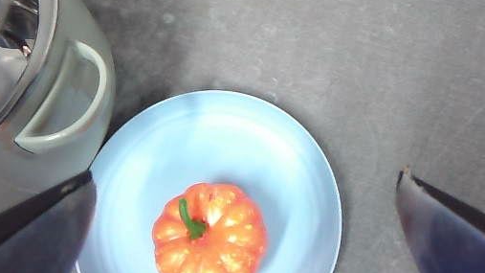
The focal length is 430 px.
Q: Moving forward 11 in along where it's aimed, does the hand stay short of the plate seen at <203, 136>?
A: No.
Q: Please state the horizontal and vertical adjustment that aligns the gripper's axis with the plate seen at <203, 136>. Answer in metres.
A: Left by 0.038 m; down by 0.091 m.
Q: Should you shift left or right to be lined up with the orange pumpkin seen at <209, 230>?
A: Left.
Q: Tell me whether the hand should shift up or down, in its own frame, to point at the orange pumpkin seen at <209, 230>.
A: Down.
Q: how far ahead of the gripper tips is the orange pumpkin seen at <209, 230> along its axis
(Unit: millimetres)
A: About 121 mm.
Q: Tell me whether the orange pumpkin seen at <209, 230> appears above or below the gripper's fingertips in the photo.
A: Below.
